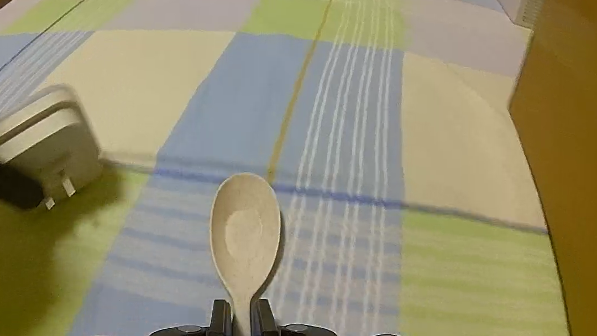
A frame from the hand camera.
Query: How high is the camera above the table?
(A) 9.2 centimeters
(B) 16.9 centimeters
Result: (B) 16.9 centimeters
